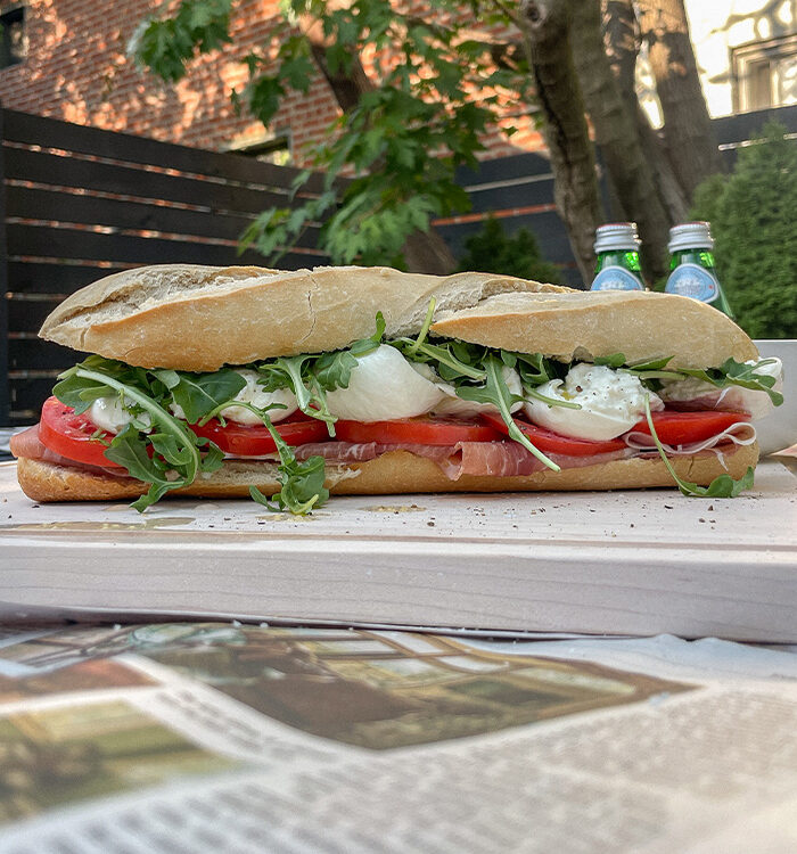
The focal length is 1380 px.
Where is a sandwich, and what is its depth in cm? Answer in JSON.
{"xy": [387, 391], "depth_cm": 55.9}
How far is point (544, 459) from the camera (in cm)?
54.6
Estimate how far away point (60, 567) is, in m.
0.438
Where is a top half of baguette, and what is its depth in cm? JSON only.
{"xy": [353, 304], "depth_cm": 56.4}
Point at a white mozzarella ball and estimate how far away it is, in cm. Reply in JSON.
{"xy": [594, 401], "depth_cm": 55.5}
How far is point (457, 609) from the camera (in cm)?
40.8
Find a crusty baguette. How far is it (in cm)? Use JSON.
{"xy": [387, 477], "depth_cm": 57.6}
